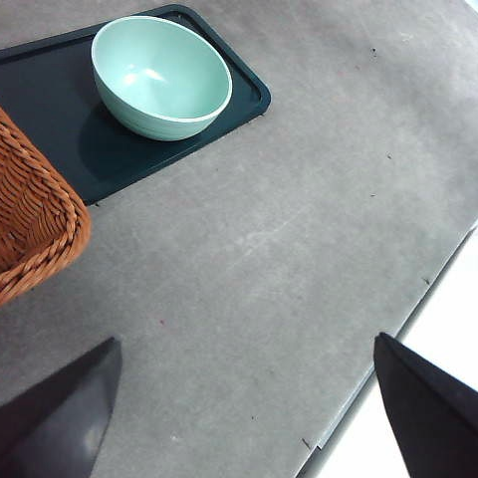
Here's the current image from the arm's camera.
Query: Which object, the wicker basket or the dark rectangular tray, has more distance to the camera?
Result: the dark rectangular tray
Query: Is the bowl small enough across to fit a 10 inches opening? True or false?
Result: true
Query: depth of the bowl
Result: approximately 17.6 inches
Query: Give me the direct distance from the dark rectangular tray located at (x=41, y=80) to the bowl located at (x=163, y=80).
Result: approximately 4.3 inches
